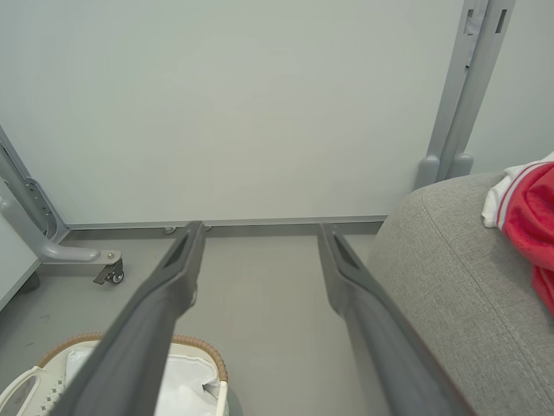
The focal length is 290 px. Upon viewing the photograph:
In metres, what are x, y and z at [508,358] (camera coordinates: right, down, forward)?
(0.169, 0.110, 0.214)

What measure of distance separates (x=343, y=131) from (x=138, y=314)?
59.8 centimetres

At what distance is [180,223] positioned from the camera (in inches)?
30.01

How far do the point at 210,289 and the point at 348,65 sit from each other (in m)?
0.563

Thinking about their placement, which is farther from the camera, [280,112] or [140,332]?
[280,112]

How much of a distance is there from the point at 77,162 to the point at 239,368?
1.988 ft

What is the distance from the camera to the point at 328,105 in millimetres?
576

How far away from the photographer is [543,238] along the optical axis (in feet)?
0.722

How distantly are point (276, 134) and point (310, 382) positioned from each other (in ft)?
1.577

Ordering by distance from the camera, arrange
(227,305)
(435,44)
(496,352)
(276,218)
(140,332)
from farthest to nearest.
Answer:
(276,218)
(227,305)
(435,44)
(496,352)
(140,332)

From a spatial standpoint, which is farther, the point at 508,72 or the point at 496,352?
the point at 508,72

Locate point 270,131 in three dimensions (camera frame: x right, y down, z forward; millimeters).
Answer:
(-15, -164, 608)

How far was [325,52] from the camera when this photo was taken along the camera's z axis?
1.706ft

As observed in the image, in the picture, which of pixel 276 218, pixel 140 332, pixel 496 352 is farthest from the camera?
pixel 276 218

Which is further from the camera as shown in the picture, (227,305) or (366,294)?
(227,305)

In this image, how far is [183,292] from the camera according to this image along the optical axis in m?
0.084

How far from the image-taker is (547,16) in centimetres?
48.6

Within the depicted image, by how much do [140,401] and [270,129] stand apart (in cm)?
58.7

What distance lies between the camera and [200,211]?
739 mm

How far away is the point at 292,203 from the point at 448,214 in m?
0.419

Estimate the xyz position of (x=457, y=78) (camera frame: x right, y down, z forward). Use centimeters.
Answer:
(33.8, -24.4, 55.1)

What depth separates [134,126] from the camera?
0.598m

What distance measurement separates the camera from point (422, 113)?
587 mm
